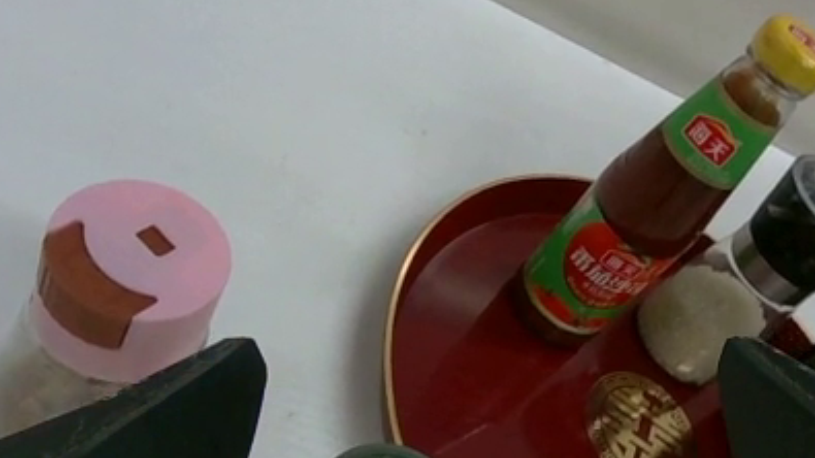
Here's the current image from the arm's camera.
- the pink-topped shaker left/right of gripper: Left
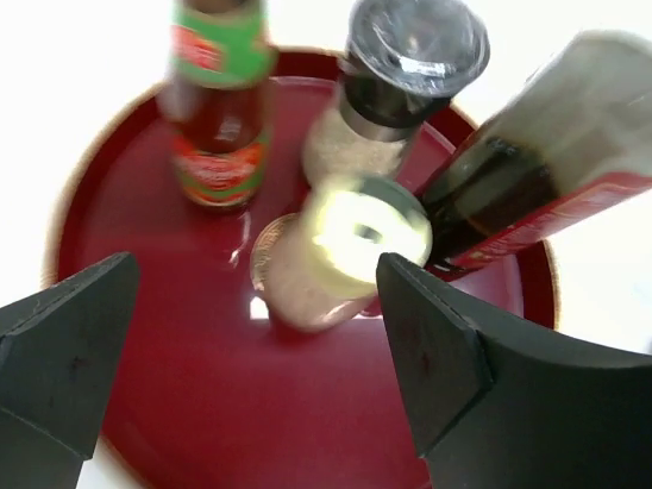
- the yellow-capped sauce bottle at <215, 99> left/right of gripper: Left
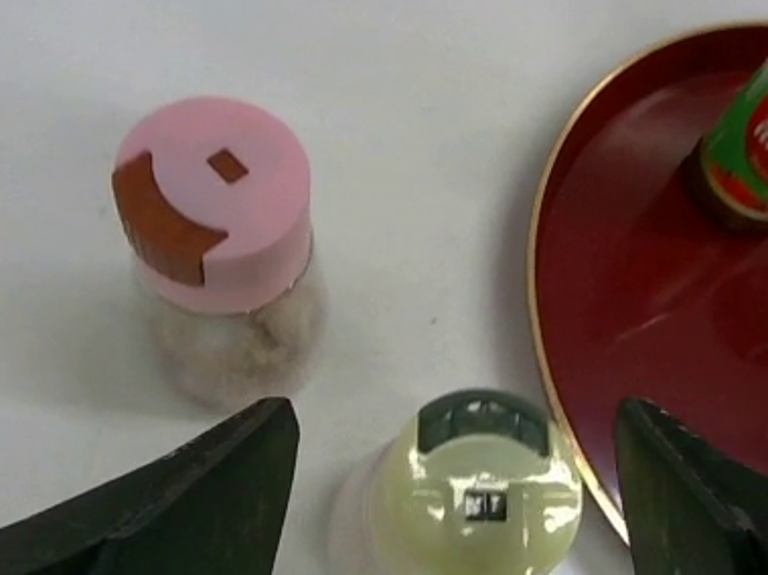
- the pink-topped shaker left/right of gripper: Left
